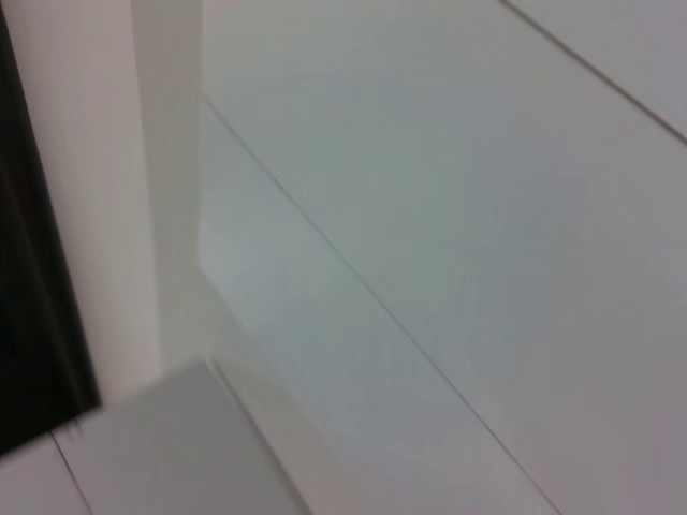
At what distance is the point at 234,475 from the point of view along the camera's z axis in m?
1.078

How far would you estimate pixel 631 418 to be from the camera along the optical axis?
0.457m

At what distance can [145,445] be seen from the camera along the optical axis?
3.608ft

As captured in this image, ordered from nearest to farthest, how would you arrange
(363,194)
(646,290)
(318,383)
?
1. (646,290)
2. (363,194)
3. (318,383)

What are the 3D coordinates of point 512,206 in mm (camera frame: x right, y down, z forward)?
(113, -37, 454)

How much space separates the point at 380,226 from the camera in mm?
579

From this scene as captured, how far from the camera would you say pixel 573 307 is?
1.487ft

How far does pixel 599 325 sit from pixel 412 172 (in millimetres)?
180

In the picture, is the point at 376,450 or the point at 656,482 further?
the point at 376,450

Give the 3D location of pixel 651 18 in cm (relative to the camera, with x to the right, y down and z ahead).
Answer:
(15.1, -12.1, 33.0)

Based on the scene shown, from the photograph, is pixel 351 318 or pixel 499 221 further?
pixel 351 318

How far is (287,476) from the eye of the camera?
108.9 cm

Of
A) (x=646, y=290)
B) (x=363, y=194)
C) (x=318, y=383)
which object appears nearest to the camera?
(x=646, y=290)

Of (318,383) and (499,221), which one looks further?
(318,383)

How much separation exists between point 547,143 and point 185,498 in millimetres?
878

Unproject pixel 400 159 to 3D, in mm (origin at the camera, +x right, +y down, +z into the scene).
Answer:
(40, -80, 519)

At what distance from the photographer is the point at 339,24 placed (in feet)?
1.620

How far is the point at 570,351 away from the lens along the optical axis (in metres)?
0.474

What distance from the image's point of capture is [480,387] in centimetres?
57.6

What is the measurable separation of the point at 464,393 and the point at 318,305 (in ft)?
0.701

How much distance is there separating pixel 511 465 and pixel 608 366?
0.589ft

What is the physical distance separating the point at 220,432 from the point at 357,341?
20.33 inches

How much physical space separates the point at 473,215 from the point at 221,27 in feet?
1.035
